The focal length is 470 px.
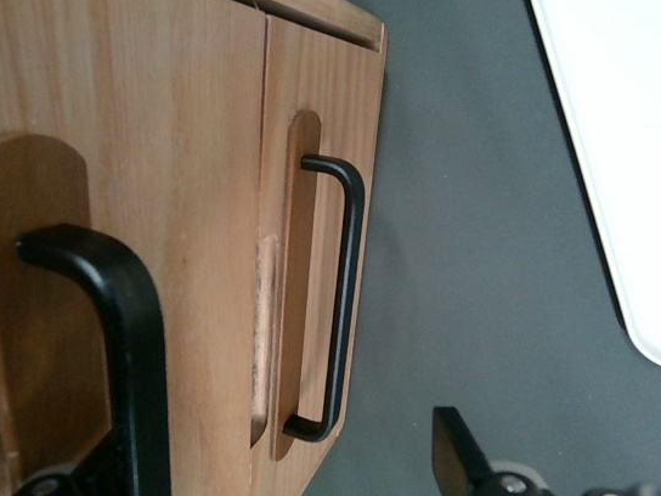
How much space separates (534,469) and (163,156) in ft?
1.236

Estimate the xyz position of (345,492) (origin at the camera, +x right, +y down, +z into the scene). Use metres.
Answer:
(0.015, 0.246, 0.464)

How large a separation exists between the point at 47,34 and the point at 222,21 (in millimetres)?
71

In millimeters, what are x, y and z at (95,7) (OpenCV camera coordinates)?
(-60, -61, 118)

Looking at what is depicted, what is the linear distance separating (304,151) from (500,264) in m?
0.185

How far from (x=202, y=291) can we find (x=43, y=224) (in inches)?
3.10

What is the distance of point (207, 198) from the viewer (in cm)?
17.7

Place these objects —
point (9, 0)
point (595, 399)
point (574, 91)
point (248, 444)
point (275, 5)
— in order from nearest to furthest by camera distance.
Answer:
point (9, 0) → point (275, 5) → point (248, 444) → point (574, 91) → point (595, 399)

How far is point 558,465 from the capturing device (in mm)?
366

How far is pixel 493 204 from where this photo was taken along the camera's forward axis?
33.6 centimetres

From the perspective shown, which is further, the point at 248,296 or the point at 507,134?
the point at 507,134

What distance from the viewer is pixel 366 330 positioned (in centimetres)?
40.6

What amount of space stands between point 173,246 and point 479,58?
0.250m

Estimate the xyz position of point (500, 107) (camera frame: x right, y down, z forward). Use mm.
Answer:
(114, -94, 318)

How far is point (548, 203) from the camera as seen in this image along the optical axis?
1.053ft

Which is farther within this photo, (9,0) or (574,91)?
(574,91)

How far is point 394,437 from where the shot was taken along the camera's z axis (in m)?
0.423

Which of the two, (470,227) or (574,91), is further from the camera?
(470,227)

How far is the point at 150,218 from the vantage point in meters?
0.149

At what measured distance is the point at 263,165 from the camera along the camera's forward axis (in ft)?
0.684

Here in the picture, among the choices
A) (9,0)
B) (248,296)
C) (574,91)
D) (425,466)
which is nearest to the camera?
(9,0)

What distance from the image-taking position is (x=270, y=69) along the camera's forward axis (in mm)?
198

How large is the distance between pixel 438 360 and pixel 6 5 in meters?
0.358
